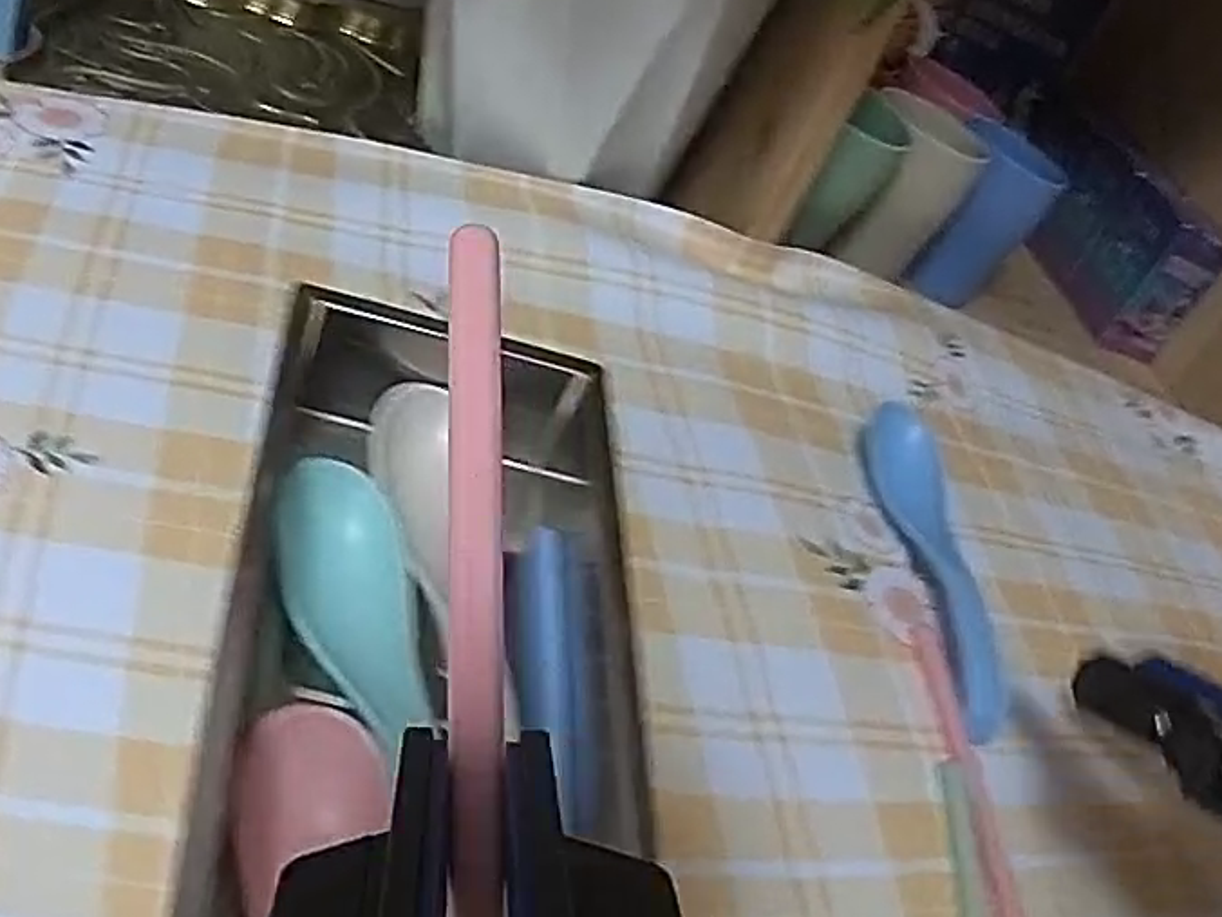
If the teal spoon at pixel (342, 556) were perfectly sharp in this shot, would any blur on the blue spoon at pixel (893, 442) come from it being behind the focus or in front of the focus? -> Behind the focus
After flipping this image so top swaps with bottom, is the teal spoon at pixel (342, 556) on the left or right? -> Left
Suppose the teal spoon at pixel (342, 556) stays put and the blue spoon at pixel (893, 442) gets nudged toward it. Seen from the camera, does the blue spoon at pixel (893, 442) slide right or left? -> Left
